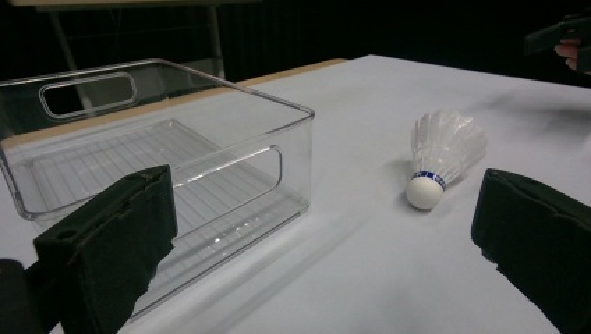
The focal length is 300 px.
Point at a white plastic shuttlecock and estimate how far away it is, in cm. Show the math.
Position in the image: (448, 141)
Edges: (411, 132), (458, 177)
Span in the image = √((458 − 411)² + (177 − 132)²) = 65 px
Physical span ≈ 5.4 cm
Depth = focal length × physical span / span in the image = 300 × 5.4 / 65 = 24.9 cm
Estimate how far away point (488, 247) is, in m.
0.08
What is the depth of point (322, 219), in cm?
22.6
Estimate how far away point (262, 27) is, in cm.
161.7
